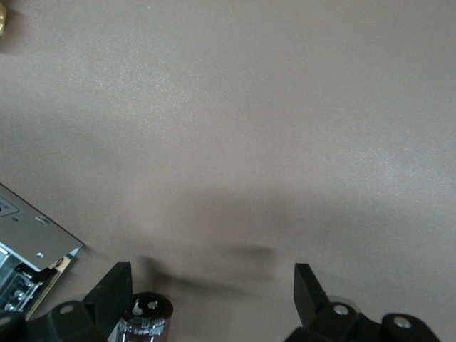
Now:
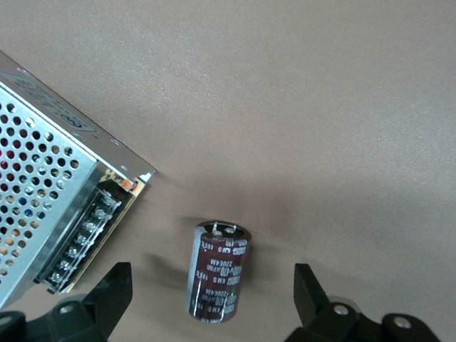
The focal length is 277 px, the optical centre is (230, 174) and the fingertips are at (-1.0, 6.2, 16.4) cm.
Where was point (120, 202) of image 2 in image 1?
[40, 283]
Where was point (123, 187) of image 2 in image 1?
[43, 268]
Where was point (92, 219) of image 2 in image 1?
[11, 302]
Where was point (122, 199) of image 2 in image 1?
[43, 280]
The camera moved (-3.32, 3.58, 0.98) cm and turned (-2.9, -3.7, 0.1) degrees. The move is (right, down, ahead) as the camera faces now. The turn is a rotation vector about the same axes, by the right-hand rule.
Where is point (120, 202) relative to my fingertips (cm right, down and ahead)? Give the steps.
In image 1: (40, 283)
Lens distortion: small
Corrected for the turn = (40, 283) rotated by (2.9, 3.7, -0.1) degrees = (68, 263)
Parallax in y = 263 - 202 = 61 px
Pixels from centre = 263 - 174 = 89 px
Depth = (focal length · move down - pixels from centre · move ahead) / parallax = (277 · 3.58 - 89 · 0.98) / 61 = (991.66 - 87.22) / 61 = 904.44 / 61 = 14.8 cm
Right of the camera = (x - centre x) · depth / focal length = (120 - 230) · 14.8 / 277 = -5.9 cm
Down from the camera = (y - centre y) · depth / focal length = (202 - 174) · 14.8 / 277 = 1.5 cm
From the fingertips = (right, down, depth) - fingertips = (-5.9, 1.5, 14.8) - (-1.0, 6.2, 16.4) = (-4.9, -4.7, -1.6) cm
Is that point where the fingertips would close? no
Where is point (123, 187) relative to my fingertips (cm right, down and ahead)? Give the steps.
In image 1: (43, 268)
Lens distortion: small
Corrected for the turn = (43, 268) rotated by (2.9, 3.7, -0.1) degrees = (71, 250)
Parallax in y = 250 - 187 = 63 px
Pixels from centre = 250 - 174 = 76 px
Depth = (focal length · move down - pixels from centre · move ahead) / parallax = (277 · 3.58 - 76 · 0.98) / 63 = (991.66 - 74.48) / 63 = 917.18 / 63 = 14.6 cm
Right of the camera = (x - centre x) · depth / focal length = (123 - 230) · 14.6 / 277 = -5.6 cm
Down from the camera = (y - centre y) · depth / focal length = (187 - 174) · 14.6 / 277 = 0.7 cm
From the fingertips = (right, down, depth) - fingertips = (-5.6, 0.7, 14.6) - (-1.0, 6.2, 16.4) = (-4.6, -5.5, -1.8) cm
Is that point where the fingertips would close? no
